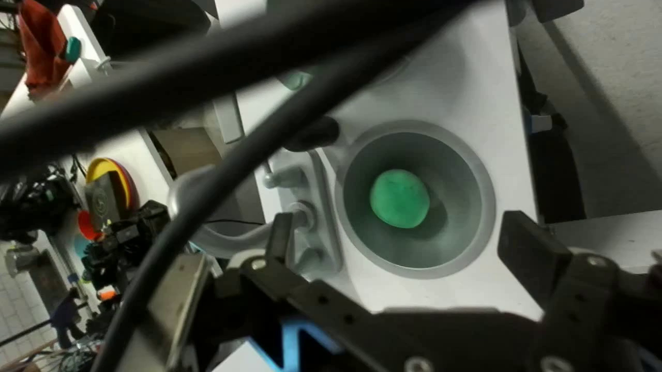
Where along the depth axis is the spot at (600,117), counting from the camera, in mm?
approximately 1042 millimeters
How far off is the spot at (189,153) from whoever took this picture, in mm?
approximately 1623 millimeters
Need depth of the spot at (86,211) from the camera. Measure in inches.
approximately 44.6 inches
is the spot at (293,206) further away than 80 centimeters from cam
no
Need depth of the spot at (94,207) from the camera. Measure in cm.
approximately 106.8 centimeters
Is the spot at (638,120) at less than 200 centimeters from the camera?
yes
